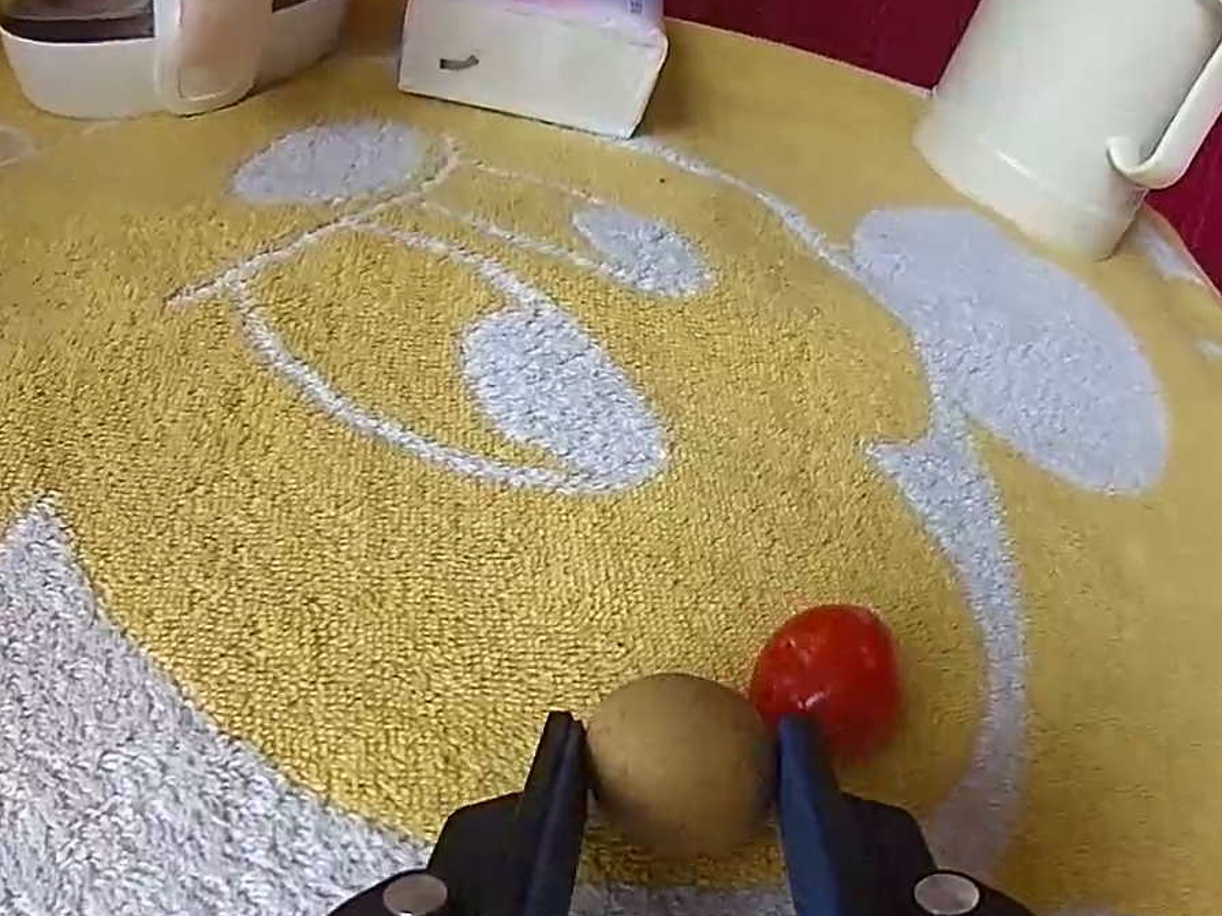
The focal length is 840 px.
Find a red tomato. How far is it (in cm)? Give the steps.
Position in the image: (825, 676)
Edge pixels: (772, 638), (902, 713)
Size in pixels = √((902 − 772)² + (713 − 638)²) = 150 px
Real size ≈ 2.6 cm
Distance from the camera = focal length × real size / size in pixels = 840 × 2.6 / 150 = 14.6 cm
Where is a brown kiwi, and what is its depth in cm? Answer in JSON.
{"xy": [677, 763], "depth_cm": 11.5}
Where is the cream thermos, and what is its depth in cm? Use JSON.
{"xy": [1105, 15], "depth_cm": 28.7}
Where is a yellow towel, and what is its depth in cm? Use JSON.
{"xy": [144, 384], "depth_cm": 15.4}
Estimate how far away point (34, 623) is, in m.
0.116
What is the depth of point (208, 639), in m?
0.127
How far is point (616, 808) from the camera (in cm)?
11.8
